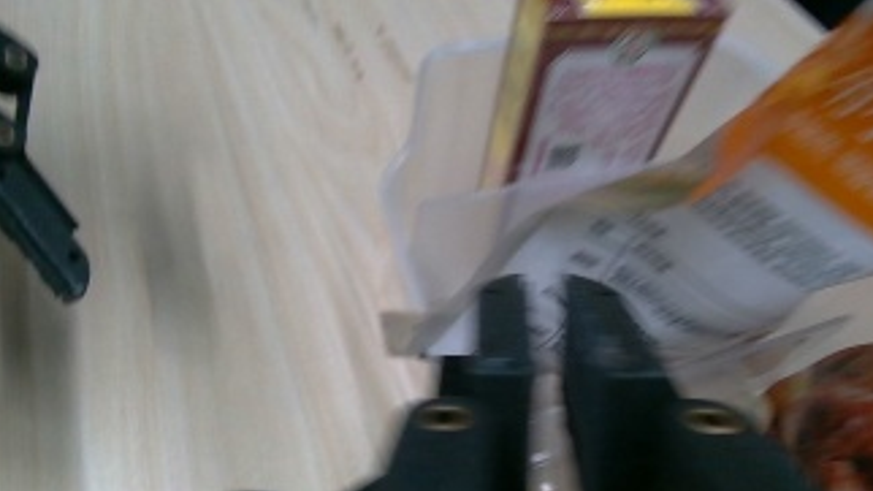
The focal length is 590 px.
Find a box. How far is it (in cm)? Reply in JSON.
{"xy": [614, 31], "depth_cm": 16.4}
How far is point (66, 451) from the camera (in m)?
0.19
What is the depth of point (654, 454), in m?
0.07
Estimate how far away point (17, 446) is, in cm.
19.3
